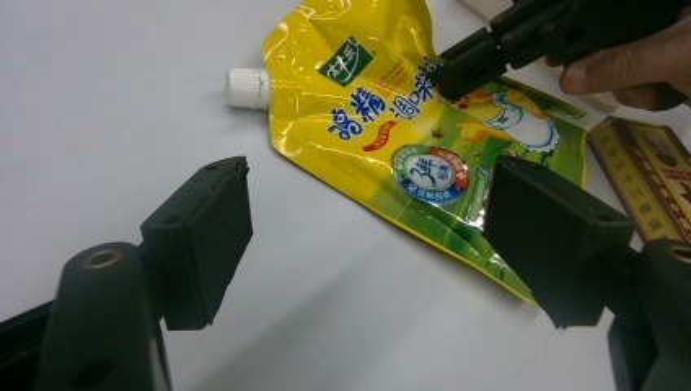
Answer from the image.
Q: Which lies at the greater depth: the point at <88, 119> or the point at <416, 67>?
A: The point at <416, 67>
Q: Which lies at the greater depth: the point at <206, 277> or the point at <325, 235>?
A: The point at <325, 235>
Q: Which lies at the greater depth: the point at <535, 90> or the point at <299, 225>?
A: The point at <535, 90>
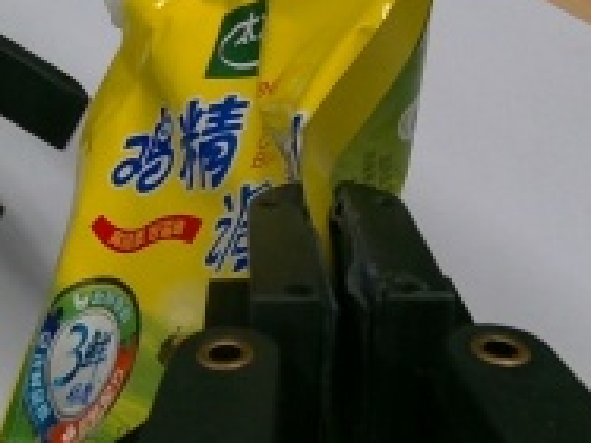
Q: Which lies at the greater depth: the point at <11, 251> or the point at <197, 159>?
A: The point at <11, 251>
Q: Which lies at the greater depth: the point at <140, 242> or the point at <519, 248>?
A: The point at <519, 248>
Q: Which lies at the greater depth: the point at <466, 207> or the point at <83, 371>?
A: The point at <466, 207>
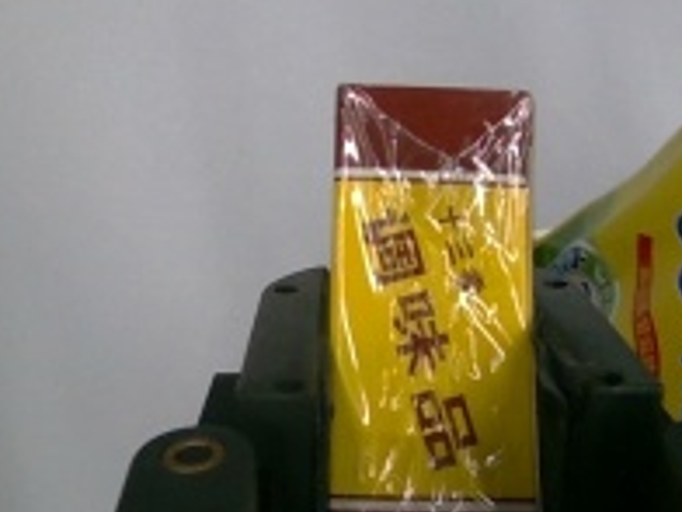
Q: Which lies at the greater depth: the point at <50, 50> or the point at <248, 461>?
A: The point at <50, 50>
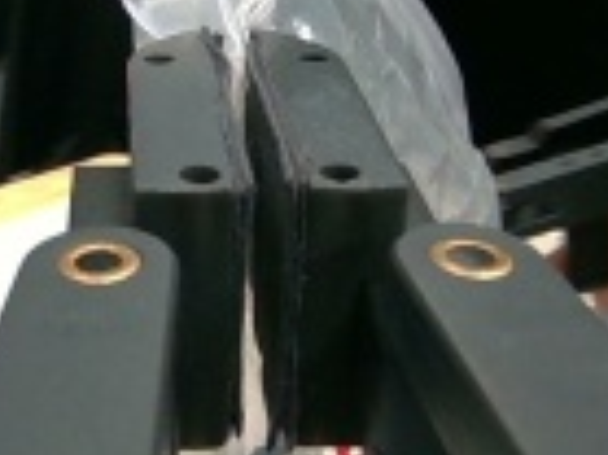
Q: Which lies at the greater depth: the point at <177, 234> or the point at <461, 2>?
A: The point at <461, 2>
